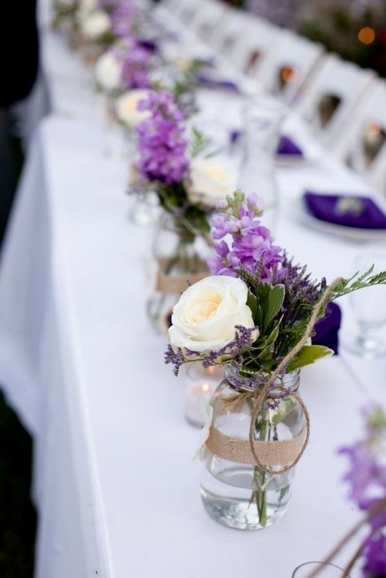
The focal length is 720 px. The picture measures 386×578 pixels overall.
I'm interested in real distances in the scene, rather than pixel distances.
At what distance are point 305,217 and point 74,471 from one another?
793 mm

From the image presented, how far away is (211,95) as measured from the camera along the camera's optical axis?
8.62 feet

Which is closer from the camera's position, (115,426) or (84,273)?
(115,426)

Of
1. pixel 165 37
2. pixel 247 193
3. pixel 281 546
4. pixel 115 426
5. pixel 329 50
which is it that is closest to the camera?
pixel 281 546

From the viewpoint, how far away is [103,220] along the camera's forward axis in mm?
1454

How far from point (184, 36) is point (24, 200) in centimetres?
263

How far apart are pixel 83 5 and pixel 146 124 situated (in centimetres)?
228

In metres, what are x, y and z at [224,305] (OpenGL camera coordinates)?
(0.02, -0.01, -0.57)

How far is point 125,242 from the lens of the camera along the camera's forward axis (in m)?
1.36

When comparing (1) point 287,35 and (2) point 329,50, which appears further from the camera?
(2) point 329,50

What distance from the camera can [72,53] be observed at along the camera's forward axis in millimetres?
3451

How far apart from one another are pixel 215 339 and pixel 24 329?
1.29 metres

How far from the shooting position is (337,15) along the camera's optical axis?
636 centimetres

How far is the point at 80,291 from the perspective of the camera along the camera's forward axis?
114 centimetres

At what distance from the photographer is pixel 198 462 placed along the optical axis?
759 millimetres

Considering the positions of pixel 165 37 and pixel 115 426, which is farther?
pixel 165 37

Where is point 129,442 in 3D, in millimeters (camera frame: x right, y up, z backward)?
(-69, -167, -789)

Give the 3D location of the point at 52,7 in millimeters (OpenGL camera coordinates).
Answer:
(-757, 1520, -3902)

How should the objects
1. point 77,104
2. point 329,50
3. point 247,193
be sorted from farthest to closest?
point 329,50 → point 77,104 → point 247,193

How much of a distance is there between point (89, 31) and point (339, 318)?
211 centimetres

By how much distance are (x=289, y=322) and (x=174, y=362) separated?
0.10 m

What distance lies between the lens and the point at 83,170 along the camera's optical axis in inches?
69.7

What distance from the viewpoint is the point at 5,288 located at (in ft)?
6.34
